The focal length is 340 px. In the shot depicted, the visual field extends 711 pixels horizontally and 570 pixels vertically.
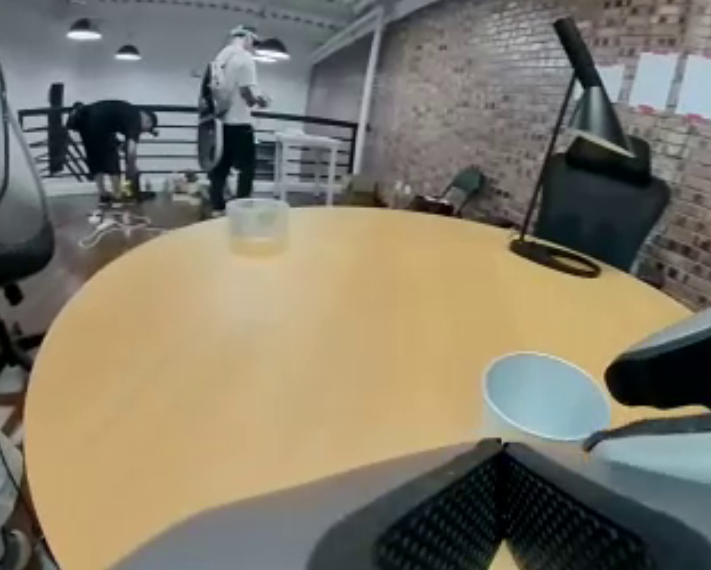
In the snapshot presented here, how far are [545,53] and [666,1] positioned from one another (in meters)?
0.861

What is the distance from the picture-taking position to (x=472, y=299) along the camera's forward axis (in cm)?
47.1

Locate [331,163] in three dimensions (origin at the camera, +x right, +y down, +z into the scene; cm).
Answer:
(-30.0, -129.4, 374.7)

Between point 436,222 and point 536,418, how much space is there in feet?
2.440

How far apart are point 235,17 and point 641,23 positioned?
18.296ft

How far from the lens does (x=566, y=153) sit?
112.0 cm

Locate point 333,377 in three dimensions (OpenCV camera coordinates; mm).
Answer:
(-21, 82, 316)

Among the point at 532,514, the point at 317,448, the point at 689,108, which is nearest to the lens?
the point at 532,514

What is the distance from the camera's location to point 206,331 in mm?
373

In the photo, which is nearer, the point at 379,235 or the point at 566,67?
the point at 379,235

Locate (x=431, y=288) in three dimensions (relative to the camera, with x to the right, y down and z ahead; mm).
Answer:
(109, 5, 501)

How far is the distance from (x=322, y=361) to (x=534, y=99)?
229.6 centimetres

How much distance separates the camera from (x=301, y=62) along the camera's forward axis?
18.293ft

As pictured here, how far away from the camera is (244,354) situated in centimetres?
34.3

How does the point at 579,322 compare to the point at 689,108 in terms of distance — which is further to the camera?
the point at 689,108

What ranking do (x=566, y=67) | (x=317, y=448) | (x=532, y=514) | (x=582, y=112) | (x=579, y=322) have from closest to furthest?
(x=532, y=514) → (x=317, y=448) → (x=579, y=322) → (x=582, y=112) → (x=566, y=67)

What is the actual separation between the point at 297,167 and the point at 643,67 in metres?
4.122

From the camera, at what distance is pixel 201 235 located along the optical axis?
25.06 inches

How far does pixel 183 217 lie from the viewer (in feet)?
12.742

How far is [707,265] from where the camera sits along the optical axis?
0.933m

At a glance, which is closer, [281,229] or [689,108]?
[281,229]

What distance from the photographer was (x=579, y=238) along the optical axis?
1128 mm

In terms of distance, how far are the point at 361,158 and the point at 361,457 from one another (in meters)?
4.928
